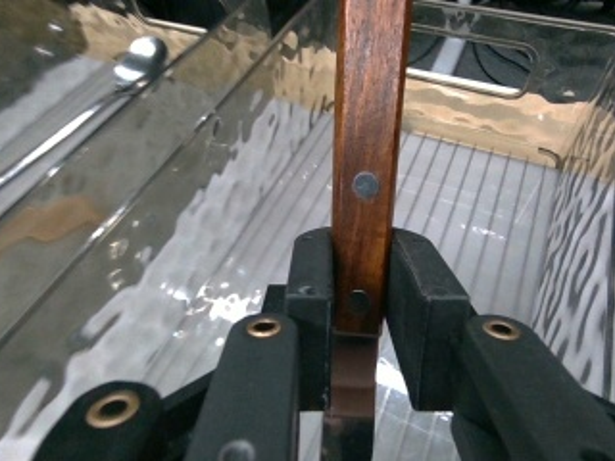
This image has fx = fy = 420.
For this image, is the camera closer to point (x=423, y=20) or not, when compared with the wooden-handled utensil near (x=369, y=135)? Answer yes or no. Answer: no
